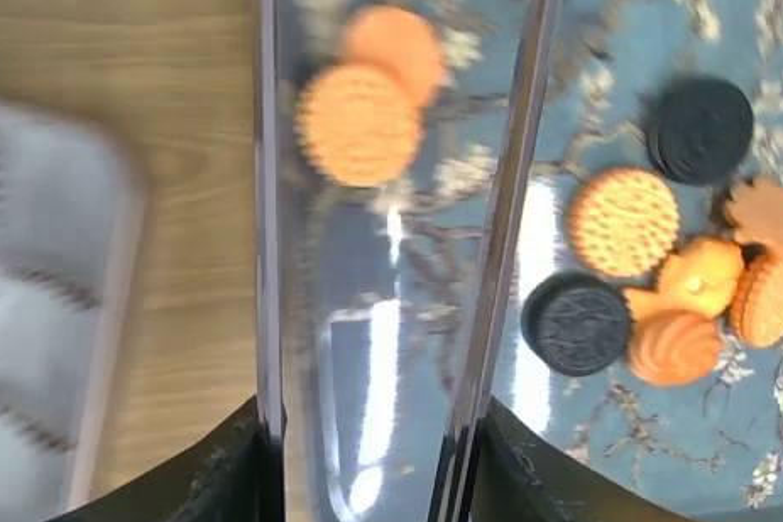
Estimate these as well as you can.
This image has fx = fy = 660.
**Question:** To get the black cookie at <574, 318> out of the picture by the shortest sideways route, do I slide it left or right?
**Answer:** right

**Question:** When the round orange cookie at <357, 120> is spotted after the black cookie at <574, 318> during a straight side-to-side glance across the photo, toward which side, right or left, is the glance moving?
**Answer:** left

